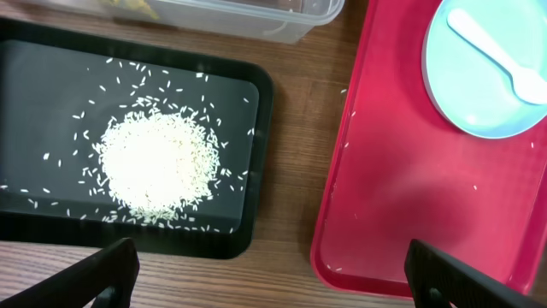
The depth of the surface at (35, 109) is 26 cm.
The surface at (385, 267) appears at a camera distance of 34 cm.
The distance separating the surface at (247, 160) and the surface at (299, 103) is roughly 8 cm.
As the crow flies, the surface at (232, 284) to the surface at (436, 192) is 26 cm.
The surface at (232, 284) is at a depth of 31 cm.
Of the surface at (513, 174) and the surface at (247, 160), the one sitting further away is the surface at (513, 174).
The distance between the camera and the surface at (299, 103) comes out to 30 cm.
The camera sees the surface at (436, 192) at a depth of 33 cm.
